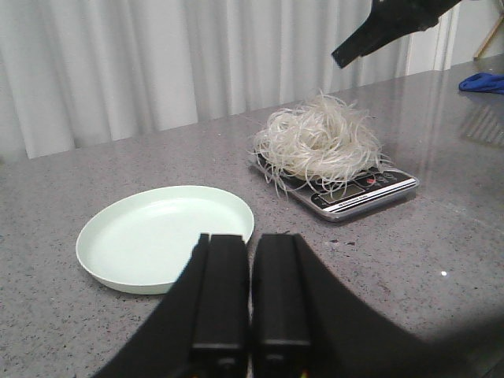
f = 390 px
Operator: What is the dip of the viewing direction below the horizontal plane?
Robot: 28 deg
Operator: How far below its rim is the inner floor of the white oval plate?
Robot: 1.9 cm
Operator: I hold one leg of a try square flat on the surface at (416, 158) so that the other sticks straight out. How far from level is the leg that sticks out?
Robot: 90 deg
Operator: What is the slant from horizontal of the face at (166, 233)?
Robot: 1 deg
